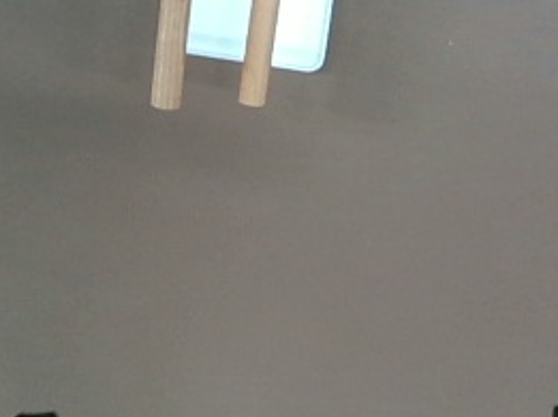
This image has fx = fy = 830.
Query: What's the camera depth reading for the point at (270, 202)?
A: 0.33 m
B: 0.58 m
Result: B
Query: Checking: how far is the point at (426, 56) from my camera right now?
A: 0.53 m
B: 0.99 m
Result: A
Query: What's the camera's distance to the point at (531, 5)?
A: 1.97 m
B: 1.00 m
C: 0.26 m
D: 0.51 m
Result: D
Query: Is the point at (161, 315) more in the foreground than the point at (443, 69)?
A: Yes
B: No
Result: B
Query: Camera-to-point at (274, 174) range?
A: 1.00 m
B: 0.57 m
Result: B
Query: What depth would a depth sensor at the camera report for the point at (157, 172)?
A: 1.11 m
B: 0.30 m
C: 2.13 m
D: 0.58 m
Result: D
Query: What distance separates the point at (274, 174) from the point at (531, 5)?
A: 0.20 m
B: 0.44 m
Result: A
